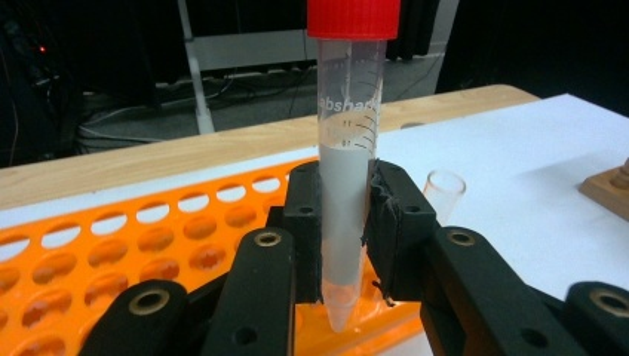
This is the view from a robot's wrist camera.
Q1. Depth to the red-capped centrifuge tube at <346, 149>, please. I need it in cm. No need to be exact.
A1. About 8 centimeters.

Q2. Depth to the orange tube rack at <112, 251>, please. I need it in cm. No need to be exact.
A2. About 16 centimeters.

Q3. Depth to point <376, 83>, please. I need it in cm. No need to be exact.
A3. About 7 centimeters.

Q4. Depth to point <341, 22>, please. I need it in cm. No need to be exact.
A4. About 7 centimeters.

Q5. Depth to point <98, 292>, please. I need it in cm. No need to be exact.
A5. About 15 centimeters.

